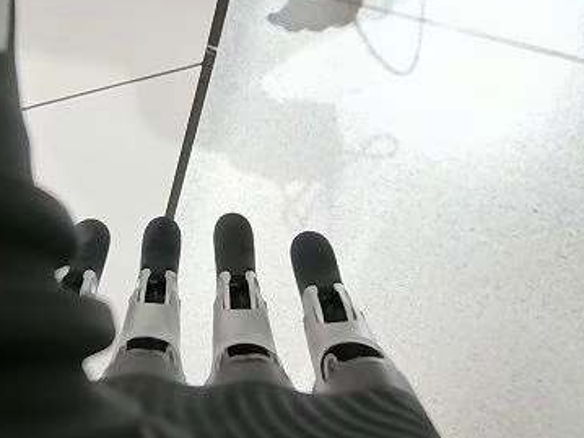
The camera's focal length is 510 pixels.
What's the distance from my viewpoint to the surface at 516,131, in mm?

approx. 598 mm

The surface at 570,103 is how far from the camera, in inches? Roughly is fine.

approx. 23 in

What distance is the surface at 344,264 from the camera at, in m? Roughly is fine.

approx. 0.70 m

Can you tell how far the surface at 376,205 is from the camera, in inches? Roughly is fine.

approx. 26 in

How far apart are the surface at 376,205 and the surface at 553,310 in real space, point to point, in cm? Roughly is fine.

approx. 21 cm

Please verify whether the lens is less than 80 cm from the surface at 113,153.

yep

